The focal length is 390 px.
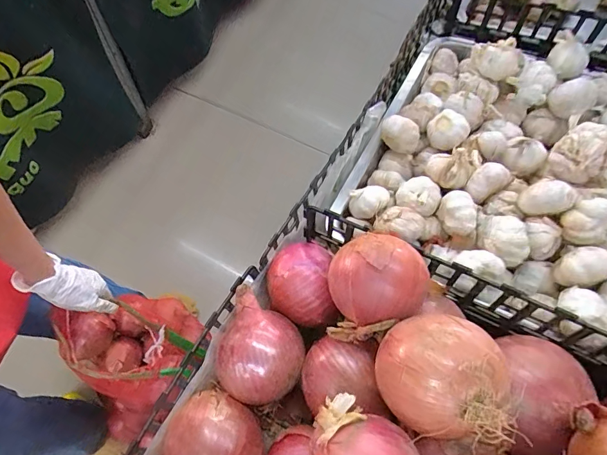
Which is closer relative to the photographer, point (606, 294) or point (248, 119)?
point (606, 294)

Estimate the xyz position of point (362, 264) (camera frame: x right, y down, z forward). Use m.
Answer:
(0.049, 0.031, 0.331)

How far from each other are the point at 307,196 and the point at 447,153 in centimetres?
17.7

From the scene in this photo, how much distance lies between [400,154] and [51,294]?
1.642ft

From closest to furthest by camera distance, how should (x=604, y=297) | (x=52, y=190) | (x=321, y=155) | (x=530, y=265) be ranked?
(x=604, y=297) → (x=530, y=265) → (x=52, y=190) → (x=321, y=155)

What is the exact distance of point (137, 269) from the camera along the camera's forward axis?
1.504 metres

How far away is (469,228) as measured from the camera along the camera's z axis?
43.0 cm

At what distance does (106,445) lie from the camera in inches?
39.62

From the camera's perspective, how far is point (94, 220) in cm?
142.7

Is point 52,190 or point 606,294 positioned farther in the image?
point 52,190

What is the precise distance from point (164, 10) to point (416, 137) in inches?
36.65

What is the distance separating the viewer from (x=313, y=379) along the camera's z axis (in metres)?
0.359

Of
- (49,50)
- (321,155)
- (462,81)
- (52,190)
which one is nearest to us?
(462,81)

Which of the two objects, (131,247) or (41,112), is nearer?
(41,112)

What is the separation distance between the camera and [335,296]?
358 mm

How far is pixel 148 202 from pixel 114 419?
2.712ft

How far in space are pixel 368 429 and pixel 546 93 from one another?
45.5cm

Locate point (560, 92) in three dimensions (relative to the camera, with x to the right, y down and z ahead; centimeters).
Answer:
(31.2, -16.5, 49.9)

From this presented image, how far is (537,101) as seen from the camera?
0.511 m

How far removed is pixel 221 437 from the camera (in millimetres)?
360

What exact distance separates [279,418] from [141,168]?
4.043 ft

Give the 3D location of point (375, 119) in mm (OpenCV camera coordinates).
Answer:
(89, -135, 494)

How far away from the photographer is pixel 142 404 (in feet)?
2.397
